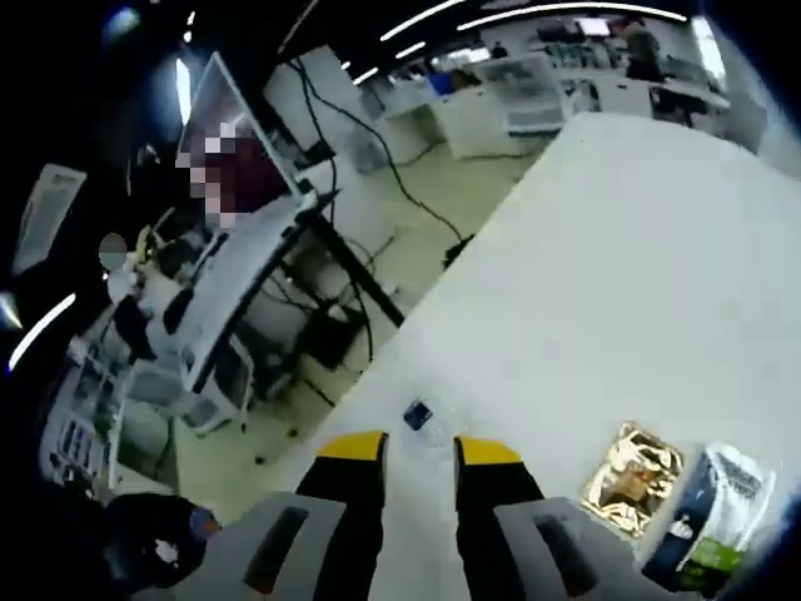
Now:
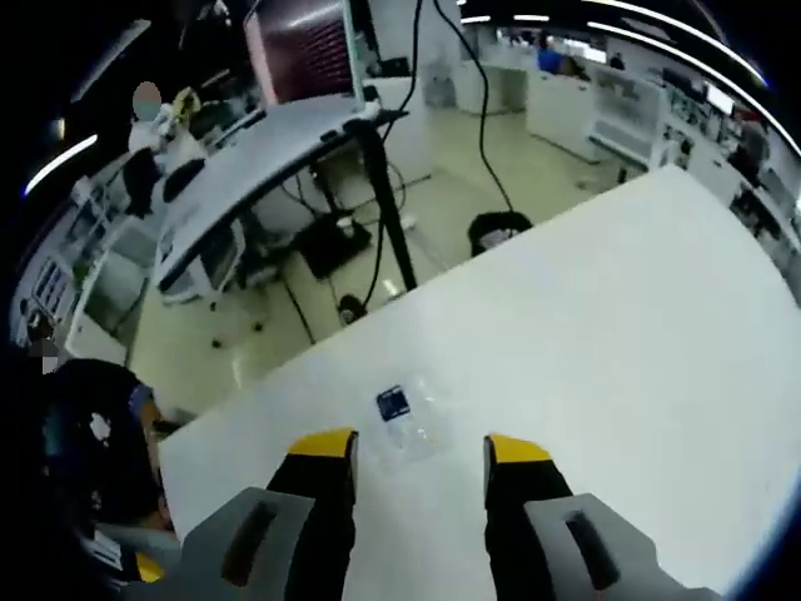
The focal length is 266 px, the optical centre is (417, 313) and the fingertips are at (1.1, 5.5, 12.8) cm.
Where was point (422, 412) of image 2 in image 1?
[443, 413]
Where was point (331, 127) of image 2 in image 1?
[285, 225]
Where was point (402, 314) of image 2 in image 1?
[404, 344]
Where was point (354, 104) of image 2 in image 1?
[295, 200]
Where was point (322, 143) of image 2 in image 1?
[283, 240]
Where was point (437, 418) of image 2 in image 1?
[458, 412]
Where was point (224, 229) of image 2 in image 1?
[228, 346]
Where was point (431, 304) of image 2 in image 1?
[425, 327]
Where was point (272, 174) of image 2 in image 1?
[255, 277]
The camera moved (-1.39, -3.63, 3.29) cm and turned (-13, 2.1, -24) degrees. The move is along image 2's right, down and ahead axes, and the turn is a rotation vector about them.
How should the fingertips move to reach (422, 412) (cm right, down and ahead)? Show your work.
Match in image 1: (443, 413)
Lens distortion: small
Without the rotation = (443, 413) rotated by (13, -2.1, 24) degrees = (404, 350)
Parallax in y = 350 - 412 = -62 px
Pixels from centre = 350 - 313 = 37 px
Depth = (focal length · move down - pixels from centre · move ahead) / parallax = (266 · (-3.63) - 37 · 3.29) / (-62) = (-965.58 - 121.73) / (-62) = -1087.31 / (-62) = 17.5 cm
Right of the camera ≈ 0.3 cm
Down from the camera ≈ 6.9 cm
From the fingertips = (right, down, depth) - fingertips = (0.3, 6.9, 17.5) - (1.1, 5.5, 12.8) = (-0.8, 1.4, 4.7) cm
If I closed now, would that point be between the fingertips? no
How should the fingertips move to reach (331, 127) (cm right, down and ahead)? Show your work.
Match in image 1: (285, 225)
Lens distortion: too large to triangulate
Depth ≈ 18.0 cm
Right of the camera ≈ -7.5 cm
Down from the camera ≈ -16.2 cm
From the fingertips = (right, down, depth) - fingertips = (-7.5, -16.2, 18.0) - (1.1, 5.5, 12.8) = (-8.6, -21.7, 5.2) cm
If I closed now, would that point be between the fingertips? no
